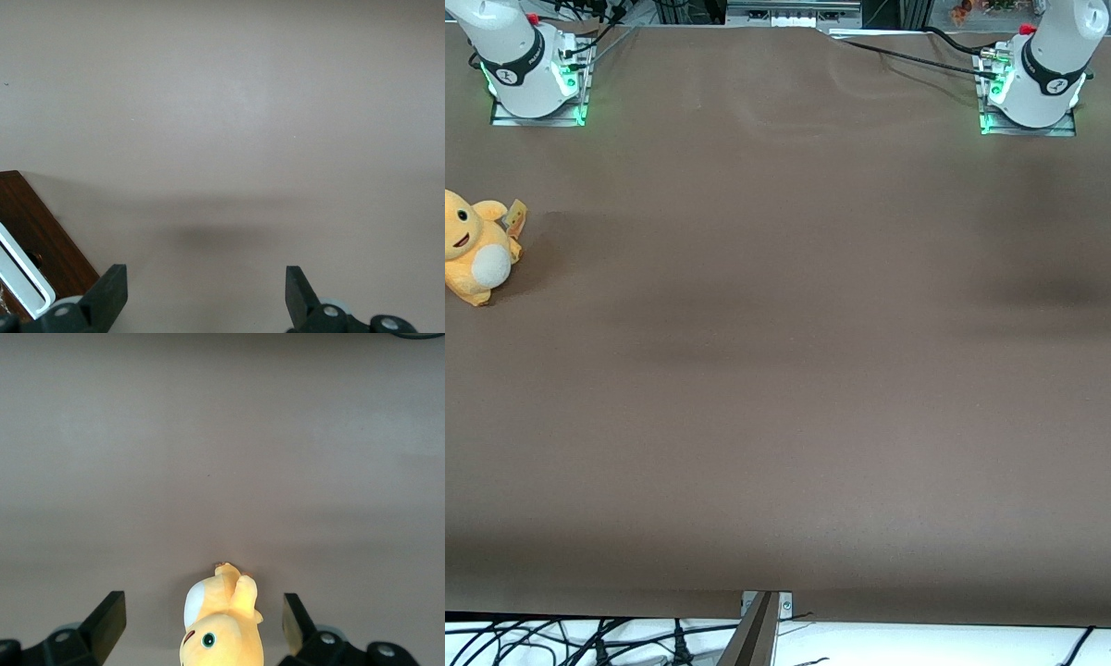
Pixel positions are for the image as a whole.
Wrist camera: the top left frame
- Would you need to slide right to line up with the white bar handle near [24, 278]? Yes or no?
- no
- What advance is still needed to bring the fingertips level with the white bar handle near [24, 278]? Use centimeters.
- 23.4 cm
